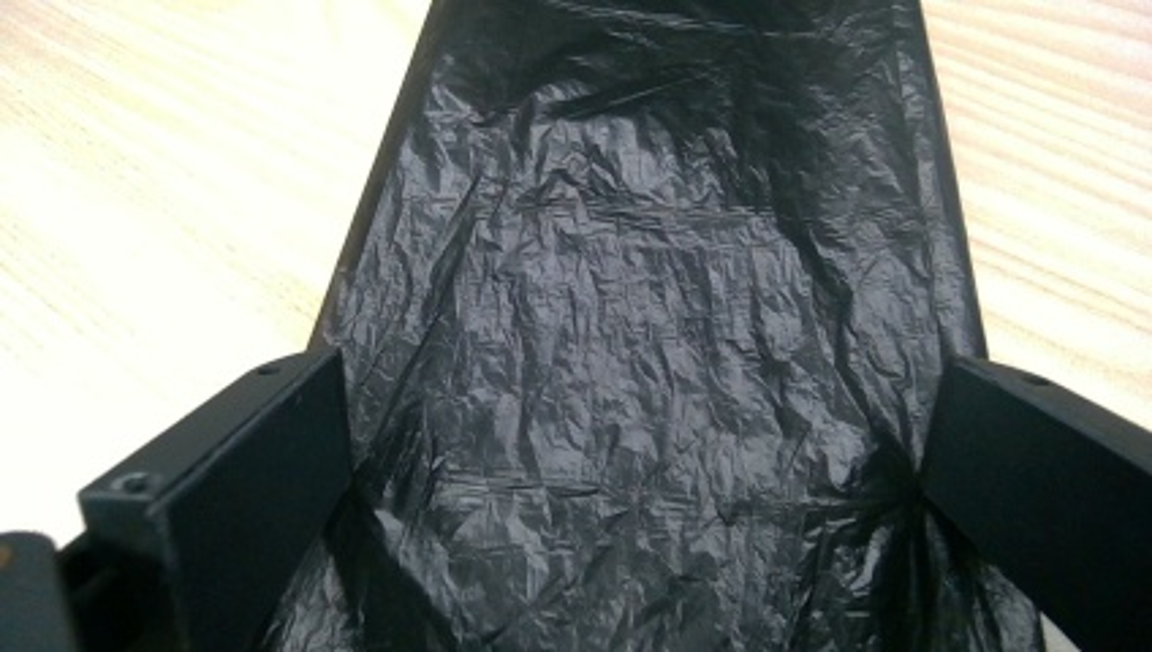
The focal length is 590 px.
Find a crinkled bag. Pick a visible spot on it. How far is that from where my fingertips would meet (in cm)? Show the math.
Where the fingertips would meet: pixel (622, 360), depth: about 11.2 cm
Crinkled bag: pixel (653, 338), depth: about 9.5 cm
Forward = object depth - fingertip depth = 9.5 - 11.2 = -1.7 cm
Right of the fingertips: about 0.4 cm
Down from the fingertips: about -0.5 cm
Distance = sqrt(forward^2 + right^2 + down^2) = sqrt((-1.7)^2 + 0.4^2 + (-0.5)^2) = 1.8 cm
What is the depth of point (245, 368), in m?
0.105
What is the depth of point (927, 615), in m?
0.078
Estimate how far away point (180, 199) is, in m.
0.123
